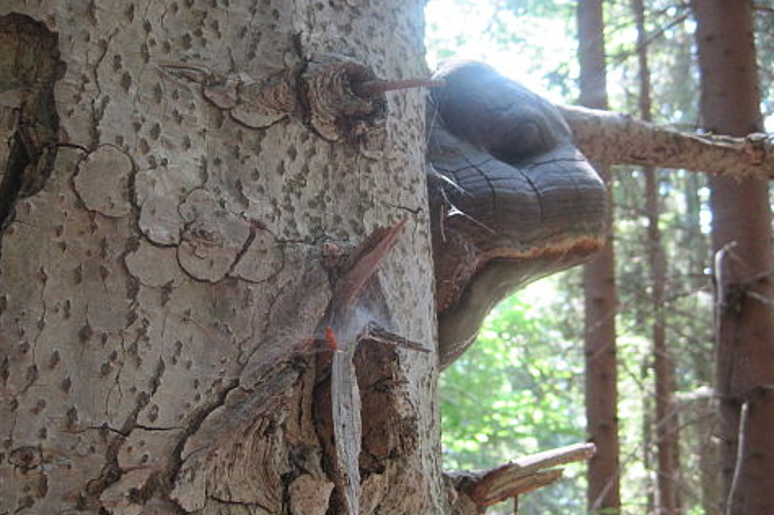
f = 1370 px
Measured in 3D, the distance from the small branch fork @ (505, 484) to the protruding twig @ (690, 149) is thirty-five centimetres.
From the camera's viewpoint, the farther of the small branch fork @ (505, 484) and the point at (202, 167) is the small branch fork @ (505, 484).
The range from the camera to the protruding twig @ (690, 149) is one hundred seven centimetres.
The point at (228, 248) appears at a camera distance of sixty-four centimetres.
The depth of the point at (212, 400) is sixty-three centimetres.
